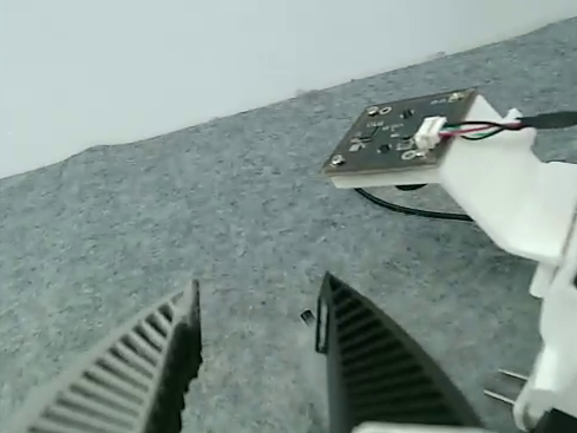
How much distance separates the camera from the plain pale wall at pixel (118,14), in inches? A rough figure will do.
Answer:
Approximately 15 in.
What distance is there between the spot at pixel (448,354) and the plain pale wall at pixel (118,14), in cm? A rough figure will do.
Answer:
approx 32 cm
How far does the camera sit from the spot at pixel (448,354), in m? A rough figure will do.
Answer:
Close to 0.23 m.
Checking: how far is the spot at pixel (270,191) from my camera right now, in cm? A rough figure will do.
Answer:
Looks like 35 cm.
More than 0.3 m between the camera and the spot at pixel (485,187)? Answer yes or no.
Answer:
No
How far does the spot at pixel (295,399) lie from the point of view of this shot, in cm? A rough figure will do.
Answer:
23 cm, roughly.
